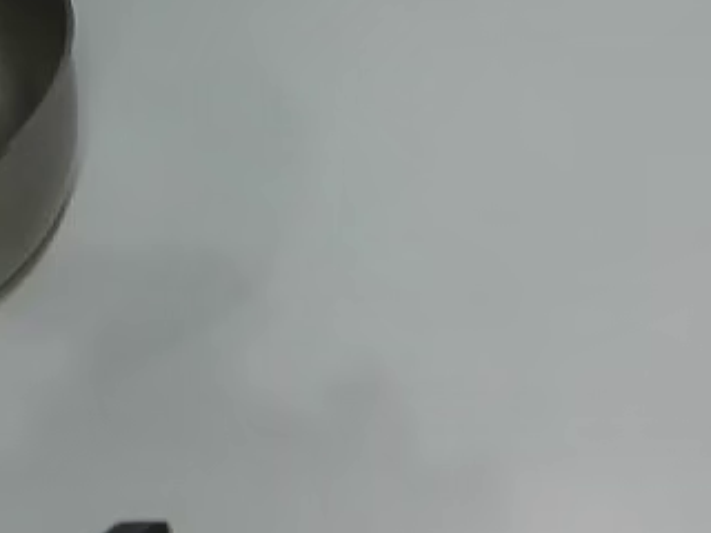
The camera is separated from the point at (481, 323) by 36 centimetres.
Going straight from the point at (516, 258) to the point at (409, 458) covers 9 centimetres.
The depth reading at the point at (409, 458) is 33 centimetres.
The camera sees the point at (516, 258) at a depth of 38 centimetres.
